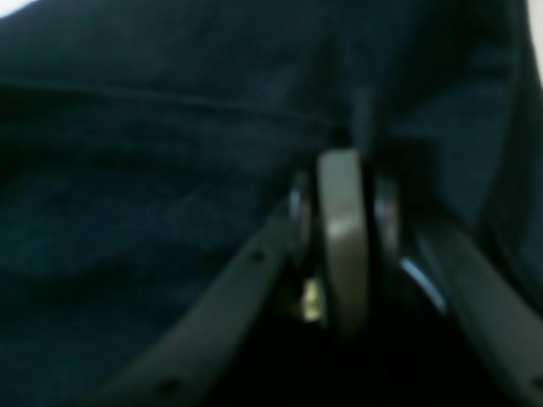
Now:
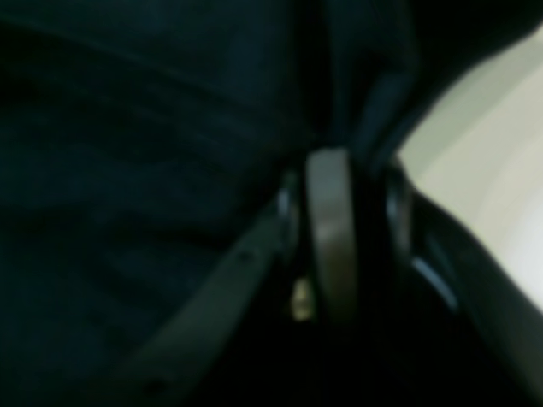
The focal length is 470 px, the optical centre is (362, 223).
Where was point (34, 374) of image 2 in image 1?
out of view
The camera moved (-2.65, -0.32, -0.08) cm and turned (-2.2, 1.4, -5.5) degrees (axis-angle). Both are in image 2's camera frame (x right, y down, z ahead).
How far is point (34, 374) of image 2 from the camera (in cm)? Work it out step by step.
Match in image 1: out of view, so can't triangulate
Depth by eye ≈ 13.6 cm
